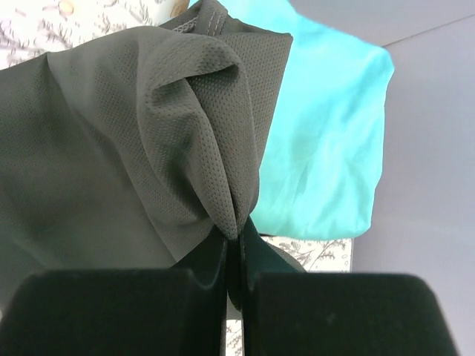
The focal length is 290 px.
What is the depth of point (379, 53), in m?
0.30
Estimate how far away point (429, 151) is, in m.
0.36
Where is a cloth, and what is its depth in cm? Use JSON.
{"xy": [322, 165], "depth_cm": 27.3}
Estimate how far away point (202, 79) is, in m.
0.10
